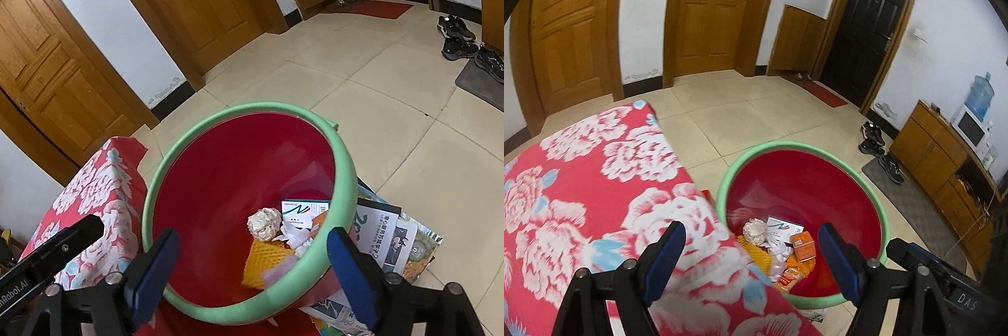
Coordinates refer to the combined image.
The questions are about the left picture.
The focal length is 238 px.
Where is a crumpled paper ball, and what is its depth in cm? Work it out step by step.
Pixel: (262, 223)
Edge pixels: (251, 234), (280, 214)
Span in pixels = √((280 - 251)² + (234 - 214)²) = 35 px
Real span ≈ 6.3 cm
Depth = focal length · real span / span in pixels = 238 · 6.3 / 35 = 42.8 cm
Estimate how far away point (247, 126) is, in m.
0.305
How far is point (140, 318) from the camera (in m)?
0.064
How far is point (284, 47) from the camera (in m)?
1.582
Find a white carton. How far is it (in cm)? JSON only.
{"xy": [304, 209], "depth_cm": 40.8}
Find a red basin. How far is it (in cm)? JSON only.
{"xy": [212, 177], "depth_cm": 34.8}
